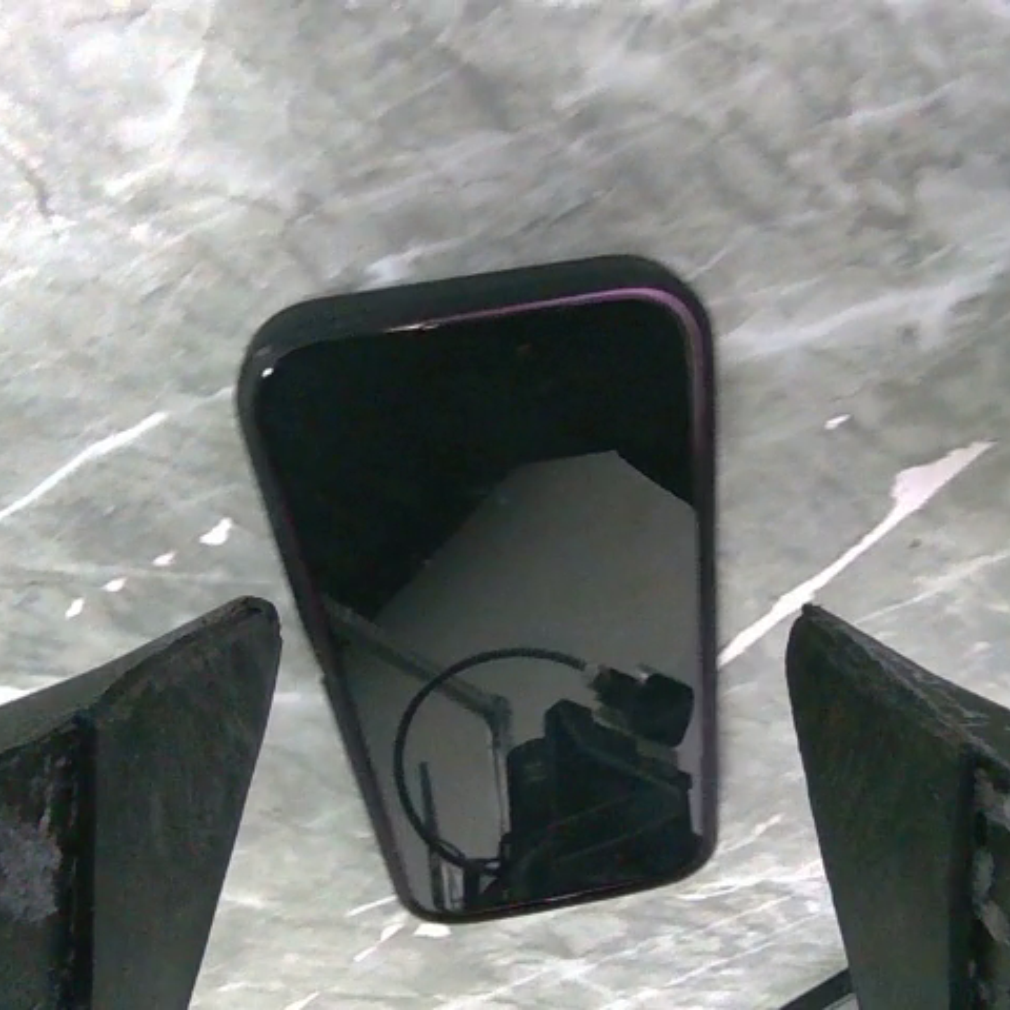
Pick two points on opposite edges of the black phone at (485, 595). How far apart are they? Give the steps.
True size ≈ 7.4 cm
Endpoints: (304, 622), (712, 563)
Size in the image = √((712 − 304)² + (622 − 563)²) = 412 px
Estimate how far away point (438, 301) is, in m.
0.14
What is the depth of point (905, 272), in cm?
15.6
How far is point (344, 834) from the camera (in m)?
0.21
